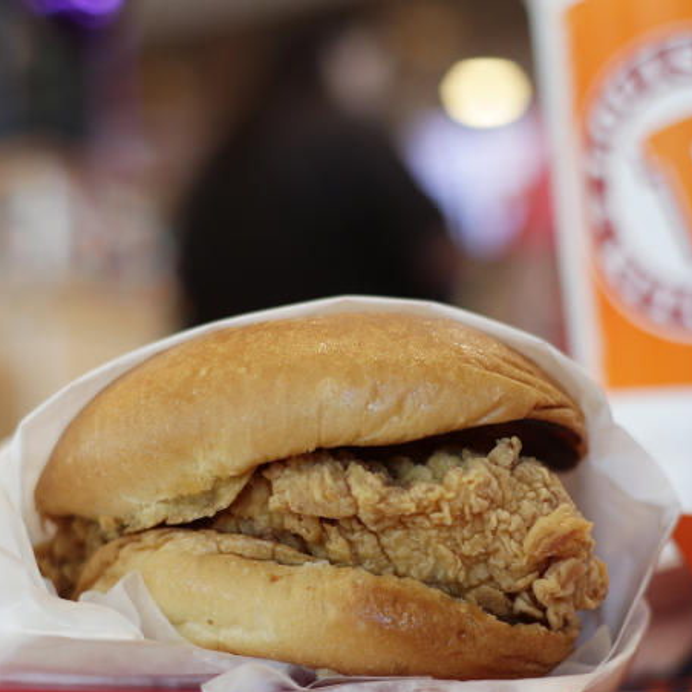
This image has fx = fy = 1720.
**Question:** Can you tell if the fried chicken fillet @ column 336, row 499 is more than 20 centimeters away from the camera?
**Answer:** Yes

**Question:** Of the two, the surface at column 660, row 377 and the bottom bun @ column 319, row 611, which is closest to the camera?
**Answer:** bottom bun @ column 319, row 611

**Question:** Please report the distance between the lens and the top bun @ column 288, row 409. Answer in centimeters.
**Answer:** 35.3

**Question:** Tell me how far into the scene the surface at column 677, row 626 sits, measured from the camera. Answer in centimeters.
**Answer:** 45.7

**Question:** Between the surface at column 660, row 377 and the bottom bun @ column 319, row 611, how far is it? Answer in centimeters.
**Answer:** 17.4

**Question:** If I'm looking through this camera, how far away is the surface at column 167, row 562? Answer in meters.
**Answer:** 0.366

